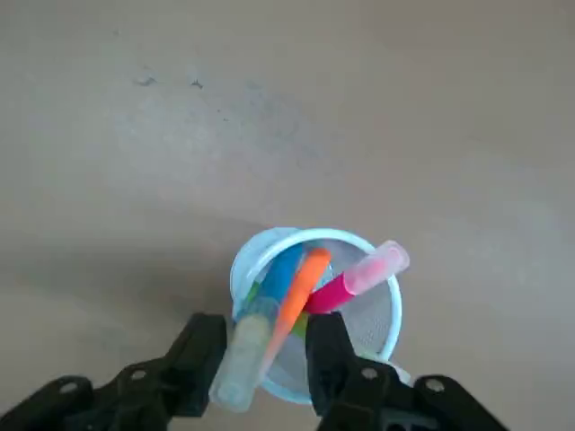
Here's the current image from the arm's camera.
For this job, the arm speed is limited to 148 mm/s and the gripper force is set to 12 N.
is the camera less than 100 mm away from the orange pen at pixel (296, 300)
No.
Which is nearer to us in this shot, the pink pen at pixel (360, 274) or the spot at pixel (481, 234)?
The pink pen at pixel (360, 274).
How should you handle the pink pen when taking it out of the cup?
Grip it gently by the end that sticks out over the rim and draw it out without tipping the cup.
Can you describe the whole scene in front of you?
Two black gripper fingers reach in from the bottom edge toward a pale blue and white round container. Blue, orange and pink pen-like items stick out of it, with bits of green visible among them. The surface around it is plain and greyish beige, with a few small dark marks near the top left.
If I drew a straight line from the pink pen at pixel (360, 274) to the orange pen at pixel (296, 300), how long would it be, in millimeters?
About 40 mm.
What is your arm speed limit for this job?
148 mm/s
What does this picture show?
A black gripper is positioned over a light-coloured round cup holding several colourful pens or markers on a plain beige surface.
